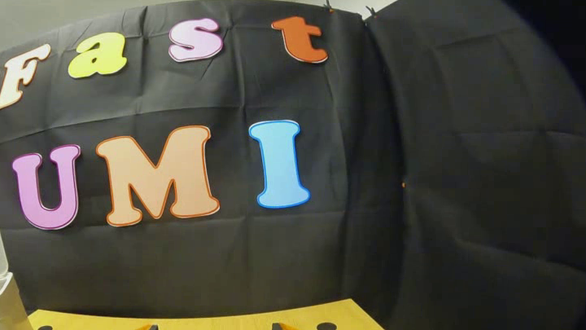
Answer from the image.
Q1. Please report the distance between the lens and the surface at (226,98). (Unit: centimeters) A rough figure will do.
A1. 85 centimeters

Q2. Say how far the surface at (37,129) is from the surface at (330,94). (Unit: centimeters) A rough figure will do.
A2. 107 centimeters

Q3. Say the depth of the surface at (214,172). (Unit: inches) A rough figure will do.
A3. 31 inches

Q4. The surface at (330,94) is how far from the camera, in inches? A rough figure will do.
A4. 37 inches

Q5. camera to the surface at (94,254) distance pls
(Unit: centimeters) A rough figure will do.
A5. 63 centimeters

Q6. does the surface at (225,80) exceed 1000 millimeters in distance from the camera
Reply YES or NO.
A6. NO

